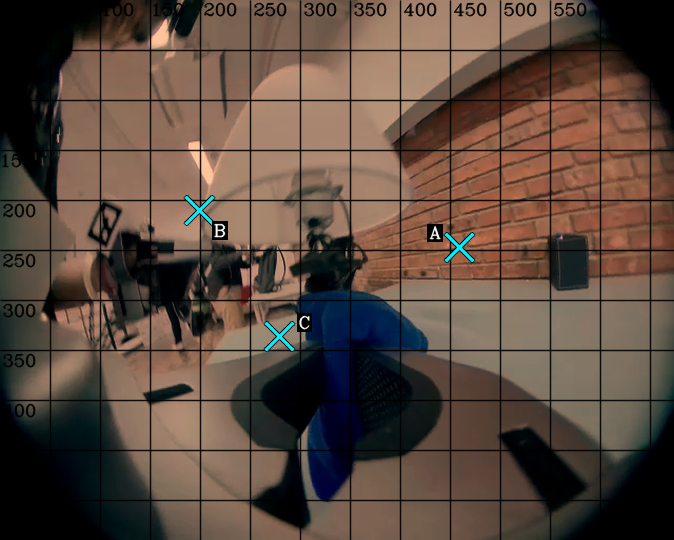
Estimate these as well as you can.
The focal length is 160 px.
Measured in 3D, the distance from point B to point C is 459.4 cm.
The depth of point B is 312.9 cm.
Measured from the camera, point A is 53.4 cm away.
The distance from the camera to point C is 39.9 cm.
